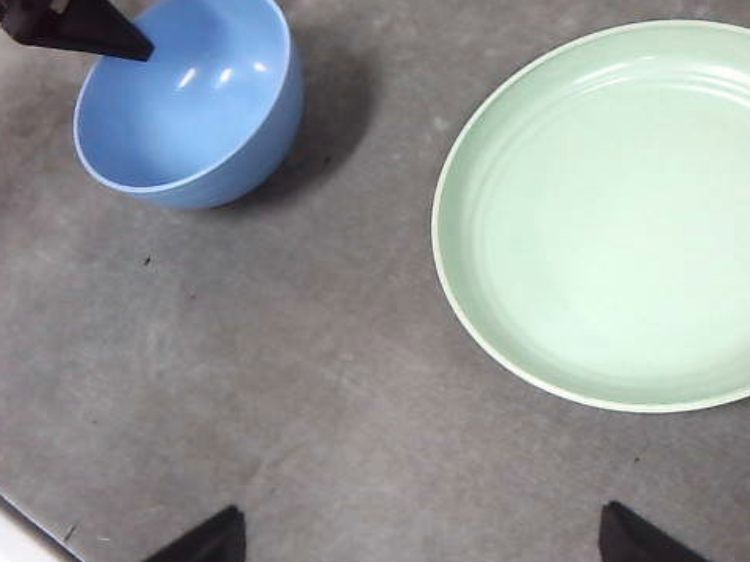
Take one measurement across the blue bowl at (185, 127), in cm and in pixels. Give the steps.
Physical size ≈ 12.6 cm
Edge pixels: (80, 96), (302, 96)
Size in pixels = 302 - 80 = 222 px
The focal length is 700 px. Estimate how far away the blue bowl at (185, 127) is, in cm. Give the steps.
Distance = focal length * physical size / size in pixels = 700 * 12.6 / 222 = 39.7 cm
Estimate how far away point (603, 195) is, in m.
0.351
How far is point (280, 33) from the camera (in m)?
0.390
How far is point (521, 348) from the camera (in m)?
0.330
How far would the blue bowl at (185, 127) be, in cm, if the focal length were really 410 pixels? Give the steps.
Distance = focal length * physical size / size in pixels = 410 * 12.6 / 222 = 23.3 cm
